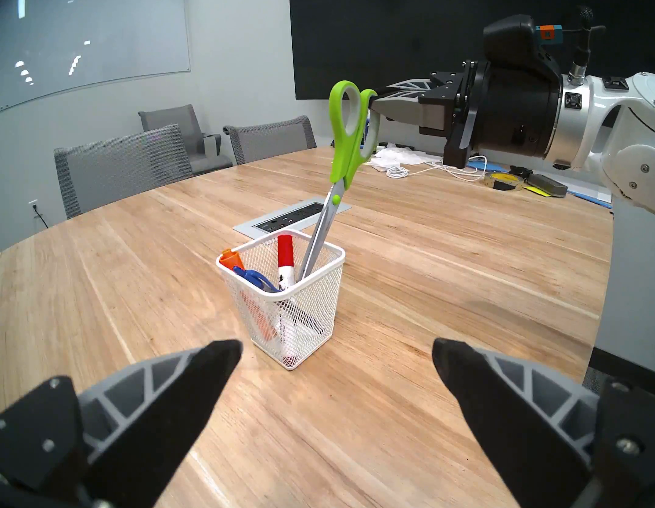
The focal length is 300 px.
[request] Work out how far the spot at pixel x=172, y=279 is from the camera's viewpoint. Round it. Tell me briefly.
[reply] Roughly 18 in from the viewpoint.
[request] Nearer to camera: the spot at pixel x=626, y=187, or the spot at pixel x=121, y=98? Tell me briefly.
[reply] Should be the spot at pixel x=626, y=187.
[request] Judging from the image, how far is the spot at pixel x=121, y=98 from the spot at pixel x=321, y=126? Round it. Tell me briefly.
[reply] The distance is about 65 in.
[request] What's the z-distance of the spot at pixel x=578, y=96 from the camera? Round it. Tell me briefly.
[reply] The camera is 7 in from the spot at pixel x=578, y=96.
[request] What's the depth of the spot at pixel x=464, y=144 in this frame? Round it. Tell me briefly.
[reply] 9 in.
